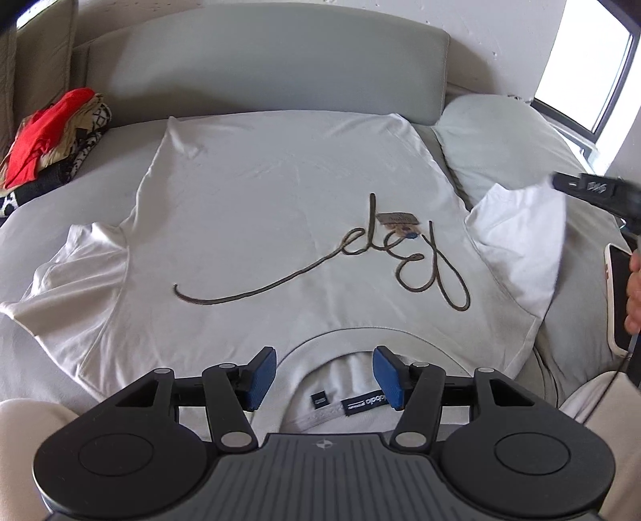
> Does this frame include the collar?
yes
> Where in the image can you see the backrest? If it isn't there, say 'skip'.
(280, 60)
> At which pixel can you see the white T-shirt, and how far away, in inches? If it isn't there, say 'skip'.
(280, 209), 12 inches
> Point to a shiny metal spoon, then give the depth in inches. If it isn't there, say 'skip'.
skip
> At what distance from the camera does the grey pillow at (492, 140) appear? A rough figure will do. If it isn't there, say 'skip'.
17 inches
